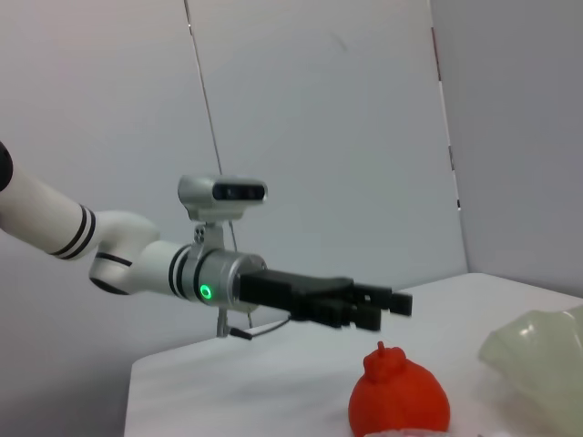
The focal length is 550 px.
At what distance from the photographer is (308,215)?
88.4 cm

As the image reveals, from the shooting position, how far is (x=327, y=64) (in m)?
0.870

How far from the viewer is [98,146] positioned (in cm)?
78.2

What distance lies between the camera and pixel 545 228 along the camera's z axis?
0.788 meters

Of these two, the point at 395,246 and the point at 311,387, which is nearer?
the point at 311,387

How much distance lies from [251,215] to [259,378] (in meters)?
0.279

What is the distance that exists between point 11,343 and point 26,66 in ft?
1.248

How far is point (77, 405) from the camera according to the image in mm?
804

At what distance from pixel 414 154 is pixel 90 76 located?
51.7cm

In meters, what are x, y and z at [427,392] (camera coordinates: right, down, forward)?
(0.101, 0.135, 0.432)

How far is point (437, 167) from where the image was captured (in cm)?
94.3

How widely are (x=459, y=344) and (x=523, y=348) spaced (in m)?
0.142

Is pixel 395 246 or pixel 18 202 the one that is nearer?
pixel 18 202

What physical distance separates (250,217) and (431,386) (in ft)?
1.560

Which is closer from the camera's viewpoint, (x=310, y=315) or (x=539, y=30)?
(x=310, y=315)

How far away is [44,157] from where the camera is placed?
2.501 feet

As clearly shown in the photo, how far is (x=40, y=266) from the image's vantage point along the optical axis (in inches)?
30.48

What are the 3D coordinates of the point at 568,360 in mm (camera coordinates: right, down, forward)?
(250, 130, 514)

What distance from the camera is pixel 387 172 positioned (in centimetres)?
91.7

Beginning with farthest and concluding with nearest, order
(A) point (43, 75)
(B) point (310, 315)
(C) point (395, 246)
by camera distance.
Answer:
(C) point (395, 246), (A) point (43, 75), (B) point (310, 315)

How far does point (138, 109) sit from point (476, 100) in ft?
1.669

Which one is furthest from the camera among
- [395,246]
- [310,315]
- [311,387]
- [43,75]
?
[395,246]

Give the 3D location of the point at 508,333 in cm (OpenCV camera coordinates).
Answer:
(19.8, 10.7, 52.1)
